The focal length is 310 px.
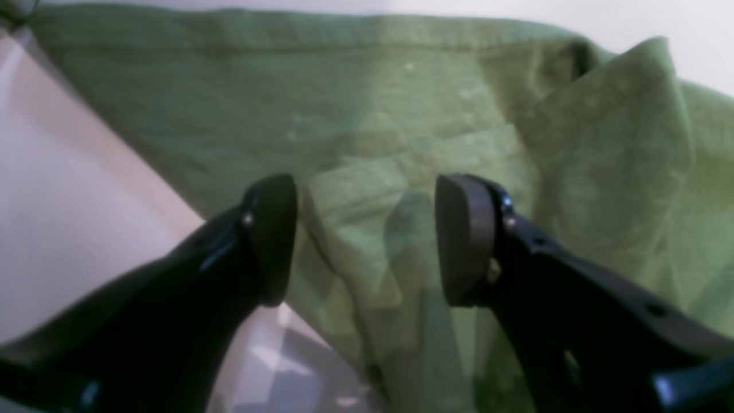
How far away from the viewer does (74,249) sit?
0.442ft

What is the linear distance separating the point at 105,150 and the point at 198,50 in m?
0.062

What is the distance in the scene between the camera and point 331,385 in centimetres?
12.8

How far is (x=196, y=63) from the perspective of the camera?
0.433 feet

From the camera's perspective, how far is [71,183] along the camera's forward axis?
13.8 cm

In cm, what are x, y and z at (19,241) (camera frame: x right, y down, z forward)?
(-15.7, 1.4, 13.5)

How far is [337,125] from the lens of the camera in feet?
0.429

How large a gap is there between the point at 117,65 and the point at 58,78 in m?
0.031

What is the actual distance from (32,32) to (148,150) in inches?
3.46

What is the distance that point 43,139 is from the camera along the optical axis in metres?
0.140

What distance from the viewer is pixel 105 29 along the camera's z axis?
0.142m

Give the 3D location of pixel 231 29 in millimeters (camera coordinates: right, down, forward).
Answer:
(-63, -81, 138)

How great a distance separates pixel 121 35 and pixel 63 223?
0.090 meters

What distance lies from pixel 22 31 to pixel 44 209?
8.9 cm

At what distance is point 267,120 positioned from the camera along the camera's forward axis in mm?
129

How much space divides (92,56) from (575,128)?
22.2 centimetres

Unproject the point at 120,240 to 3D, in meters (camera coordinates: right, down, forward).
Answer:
(-0.110, 0.013, 0.135)

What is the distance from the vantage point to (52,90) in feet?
0.467
